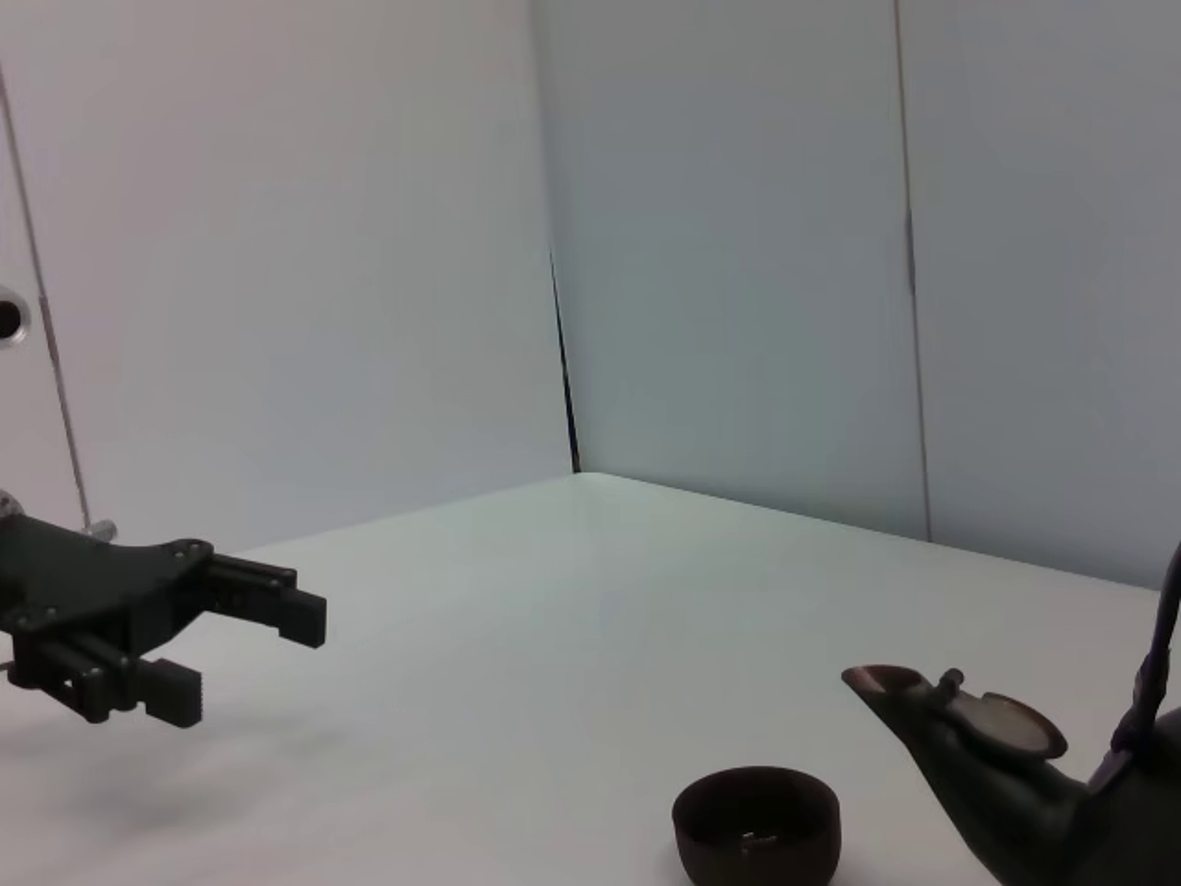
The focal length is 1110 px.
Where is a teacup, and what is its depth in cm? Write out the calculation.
Location: (753, 826)
Edges: (674, 826), (840, 826)
Size in the image = 840 − 674 = 166 px
Actual size ≈ 5.1 cm
Distance from the camera = focal length × actual size / size in the image = 1110 × 5.1 / 166 = 34.1 cm
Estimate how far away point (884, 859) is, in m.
0.364
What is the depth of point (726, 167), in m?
0.790
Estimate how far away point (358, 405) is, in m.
0.894
